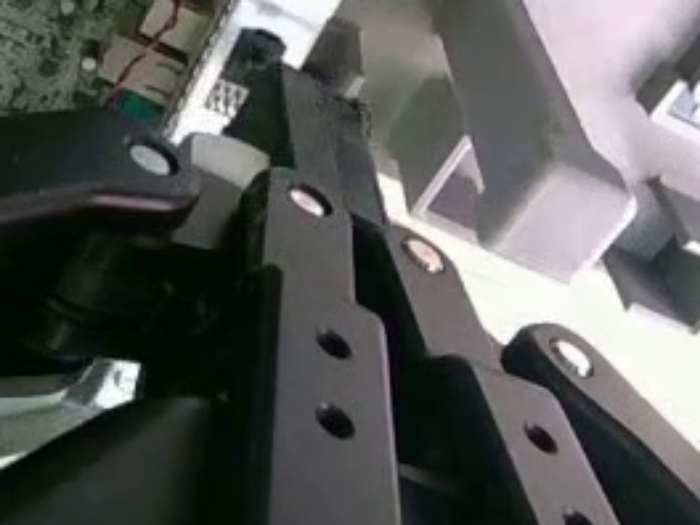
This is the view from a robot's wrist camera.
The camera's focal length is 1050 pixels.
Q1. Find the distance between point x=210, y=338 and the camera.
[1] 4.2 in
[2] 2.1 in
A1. 1

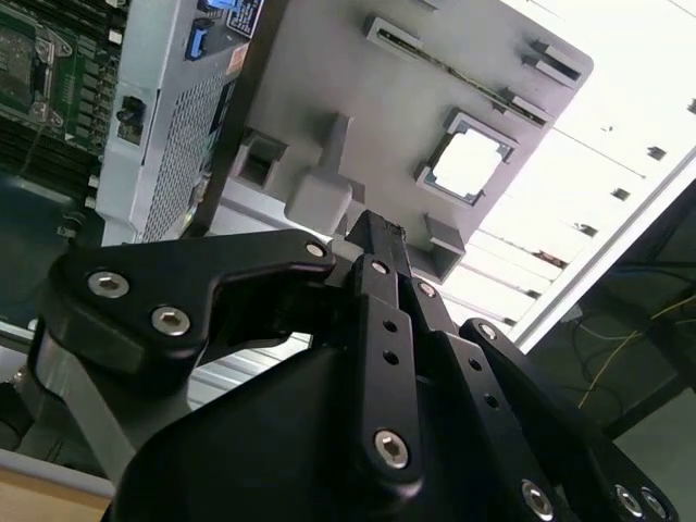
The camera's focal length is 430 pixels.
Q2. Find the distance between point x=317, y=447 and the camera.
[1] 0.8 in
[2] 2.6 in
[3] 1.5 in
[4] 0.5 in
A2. 2

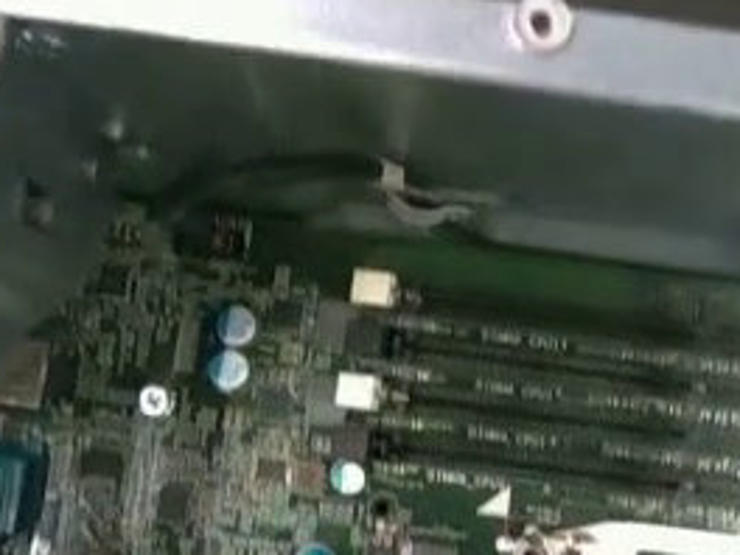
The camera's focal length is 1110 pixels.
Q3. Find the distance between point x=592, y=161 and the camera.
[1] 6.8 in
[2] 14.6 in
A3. 1

